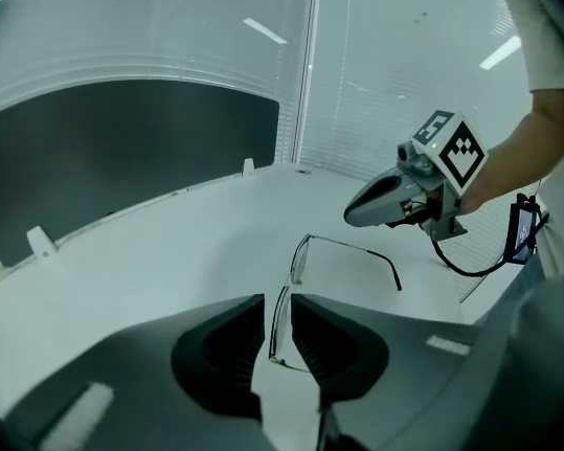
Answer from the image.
Q1. I wonder if pixel [274, 155] is further away from the camera than the table seen at [184, 247]. (yes/no)
A1. yes

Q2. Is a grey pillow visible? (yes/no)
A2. no

